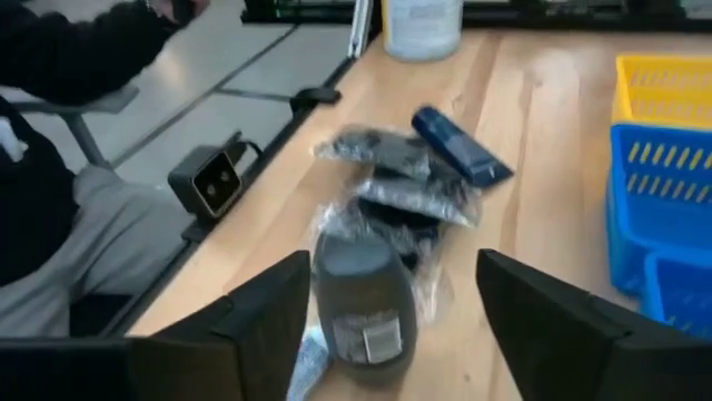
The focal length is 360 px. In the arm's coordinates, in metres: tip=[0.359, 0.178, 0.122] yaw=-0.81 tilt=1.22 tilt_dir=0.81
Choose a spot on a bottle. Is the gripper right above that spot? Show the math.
Bottle: pixel (421, 21)
Spot straight below the gripper: below the image
Gap right in the image ≈ 0.062 m
Gap up in the image ≈ 0.413 m
Image right, in the arm's axes = (cos(yaw), sin(yaw)) = (cos(-0.81), sin(-0.81)) = (0.689, -0.724)
Image up, in the arm's axes = (-sin(yaw), cos(yaw)) = (0.724, 0.689)
Move = gap right × image right + gap up × image up = 0.062 × (0.689, -0.724) + 0.413 × (0.724, 0.689) = (0.342, 0.240) m
Goal = tip + move = (0.359, 0.178) + (0.342, 0.240) = (0.701, 0.418) m
Length of the move = √(0.342² + 0.240²) = 0.418 m
Lined up (within 0.02 m)? 0.418 ≥ 0.02, so no
